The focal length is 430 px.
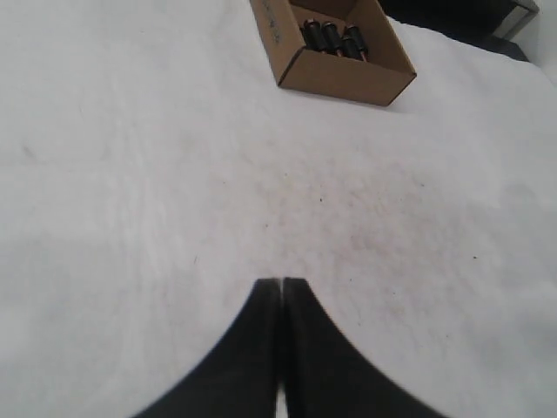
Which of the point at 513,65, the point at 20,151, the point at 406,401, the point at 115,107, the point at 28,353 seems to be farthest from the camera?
the point at 513,65

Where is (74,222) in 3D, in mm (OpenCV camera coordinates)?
(-120, 19, 254)

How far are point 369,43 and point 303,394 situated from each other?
1.673 feet

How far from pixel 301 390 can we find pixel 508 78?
0.786 m

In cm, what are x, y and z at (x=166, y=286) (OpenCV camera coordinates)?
(-6.7, 5.7, 25.9)

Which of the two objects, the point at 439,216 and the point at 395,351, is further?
the point at 439,216

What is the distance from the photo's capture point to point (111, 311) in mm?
237

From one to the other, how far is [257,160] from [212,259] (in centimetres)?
10.2

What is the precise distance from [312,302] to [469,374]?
0.293 meters

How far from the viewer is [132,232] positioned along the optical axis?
26.7 cm

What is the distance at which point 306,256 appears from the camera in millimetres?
321

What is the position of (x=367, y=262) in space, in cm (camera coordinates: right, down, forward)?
(7.1, 5.8, 34.7)

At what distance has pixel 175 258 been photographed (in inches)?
10.67

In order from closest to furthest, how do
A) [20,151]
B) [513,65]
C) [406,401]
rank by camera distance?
1. [406,401]
2. [20,151]
3. [513,65]

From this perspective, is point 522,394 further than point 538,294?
No

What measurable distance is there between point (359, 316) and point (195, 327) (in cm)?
12.4

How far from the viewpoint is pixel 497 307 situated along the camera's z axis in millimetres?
390

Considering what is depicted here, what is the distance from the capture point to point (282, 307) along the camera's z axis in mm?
103

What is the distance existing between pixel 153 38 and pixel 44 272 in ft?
0.740

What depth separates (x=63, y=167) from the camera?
27.0cm

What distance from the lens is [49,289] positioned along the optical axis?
0.749ft

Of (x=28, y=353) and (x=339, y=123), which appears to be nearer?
(x=28, y=353)

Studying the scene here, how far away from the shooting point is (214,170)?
0.326 metres
